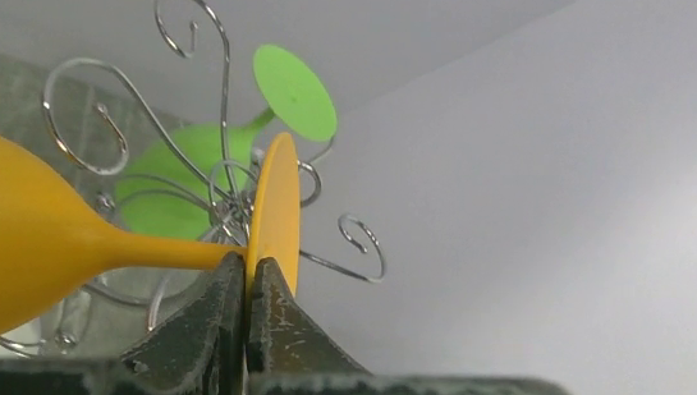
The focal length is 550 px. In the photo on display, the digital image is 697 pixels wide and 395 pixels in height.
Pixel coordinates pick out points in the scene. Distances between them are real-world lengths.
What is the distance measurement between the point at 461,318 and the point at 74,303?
51.0cm

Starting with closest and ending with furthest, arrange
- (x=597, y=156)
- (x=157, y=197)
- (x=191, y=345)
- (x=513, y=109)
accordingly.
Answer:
(x=191, y=345) → (x=157, y=197) → (x=597, y=156) → (x=513, y=109)

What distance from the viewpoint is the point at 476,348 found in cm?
77.9

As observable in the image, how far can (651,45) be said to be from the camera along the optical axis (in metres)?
0.736

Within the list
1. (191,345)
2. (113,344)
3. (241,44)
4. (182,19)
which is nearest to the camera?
(191,345)

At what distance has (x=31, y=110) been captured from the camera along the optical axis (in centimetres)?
56.6

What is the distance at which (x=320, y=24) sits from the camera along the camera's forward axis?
2.241 feet

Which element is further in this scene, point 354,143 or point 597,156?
point 354,143

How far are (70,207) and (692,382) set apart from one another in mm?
729

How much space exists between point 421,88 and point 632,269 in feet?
1.246

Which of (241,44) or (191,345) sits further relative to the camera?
(241,44)

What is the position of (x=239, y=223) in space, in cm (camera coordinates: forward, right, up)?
(29.5, -5.9, -1.4)

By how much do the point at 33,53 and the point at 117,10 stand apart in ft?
0.378

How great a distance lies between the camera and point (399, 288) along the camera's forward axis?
0.844 metres

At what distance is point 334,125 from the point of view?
1.243ft

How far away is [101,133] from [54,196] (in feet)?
1.856

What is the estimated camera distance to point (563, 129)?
2.529 feet

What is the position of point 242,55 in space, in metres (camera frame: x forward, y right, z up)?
(0.697, -0.137, 0.182)

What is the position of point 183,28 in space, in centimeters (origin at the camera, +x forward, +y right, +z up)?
(62.0, -19.1, 19.6)

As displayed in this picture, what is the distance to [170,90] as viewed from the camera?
28.64 inches

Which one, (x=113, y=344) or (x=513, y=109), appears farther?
(x=513, y=109)

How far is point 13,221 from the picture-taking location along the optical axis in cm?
12.4

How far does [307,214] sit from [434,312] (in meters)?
0.268
